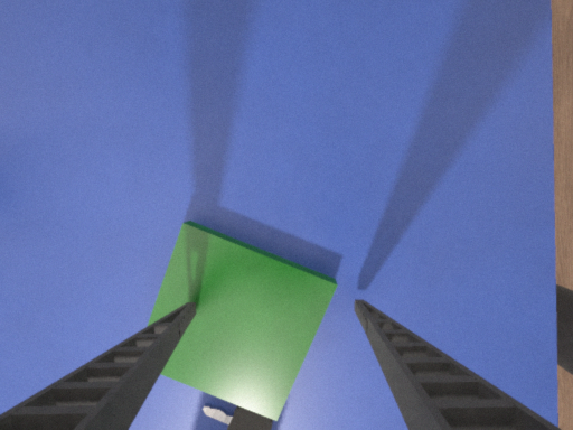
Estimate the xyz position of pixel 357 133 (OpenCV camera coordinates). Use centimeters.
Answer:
(3.7, -4.3, 13.6)

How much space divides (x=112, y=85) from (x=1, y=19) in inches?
2.64

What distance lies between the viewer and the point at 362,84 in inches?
5.22

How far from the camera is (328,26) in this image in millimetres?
130

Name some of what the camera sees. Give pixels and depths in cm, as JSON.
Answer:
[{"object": "tile", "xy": [241, 318], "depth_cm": 14.2}, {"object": "key", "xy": [238, 418], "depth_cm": 15.5}]

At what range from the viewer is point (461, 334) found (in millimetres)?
146

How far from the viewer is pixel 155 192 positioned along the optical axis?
0.14 m

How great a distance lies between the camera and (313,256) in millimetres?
145

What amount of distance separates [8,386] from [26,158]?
14.6 cm

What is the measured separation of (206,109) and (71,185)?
0.292ft

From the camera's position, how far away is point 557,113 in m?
0.91

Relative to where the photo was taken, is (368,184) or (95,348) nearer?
(368,184)

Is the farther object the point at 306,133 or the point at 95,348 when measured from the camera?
the point at 95,348

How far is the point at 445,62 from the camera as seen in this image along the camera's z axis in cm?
12.9

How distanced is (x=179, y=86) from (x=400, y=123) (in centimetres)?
11.7

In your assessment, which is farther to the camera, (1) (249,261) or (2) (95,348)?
(2) (95,348)

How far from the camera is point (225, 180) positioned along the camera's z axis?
14.2 centimetres

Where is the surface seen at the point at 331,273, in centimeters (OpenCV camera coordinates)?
(2.5, 3.3, 14.6)
